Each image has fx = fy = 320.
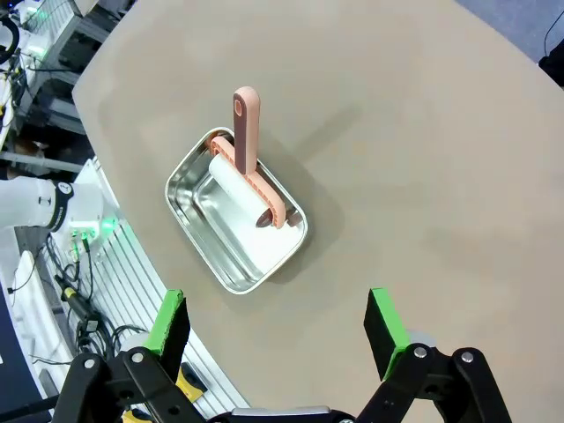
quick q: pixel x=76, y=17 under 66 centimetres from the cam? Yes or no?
no
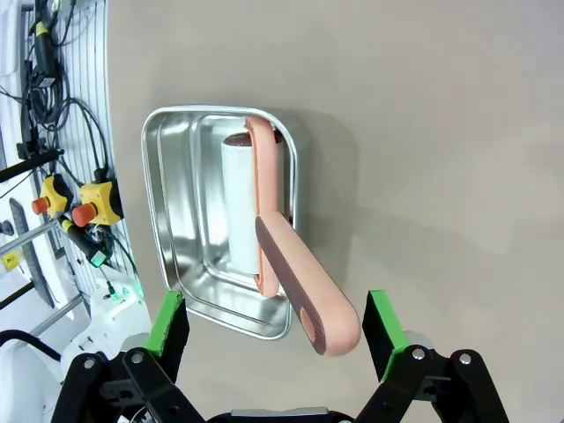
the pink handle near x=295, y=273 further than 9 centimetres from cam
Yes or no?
yes
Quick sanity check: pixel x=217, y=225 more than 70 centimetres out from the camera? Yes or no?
no
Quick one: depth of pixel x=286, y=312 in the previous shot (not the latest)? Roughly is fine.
39 centimetres.
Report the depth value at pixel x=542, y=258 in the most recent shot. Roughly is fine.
That's 19 centimetres.
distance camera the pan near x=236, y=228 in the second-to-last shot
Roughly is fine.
Roughly 42 centimetres from the viewpoint.
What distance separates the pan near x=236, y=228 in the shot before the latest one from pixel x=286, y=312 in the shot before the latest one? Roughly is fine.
About 13 centimetres.
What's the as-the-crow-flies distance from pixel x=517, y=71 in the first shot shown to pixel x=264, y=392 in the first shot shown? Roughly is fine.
Roughly 54 centimetres in a straight line.
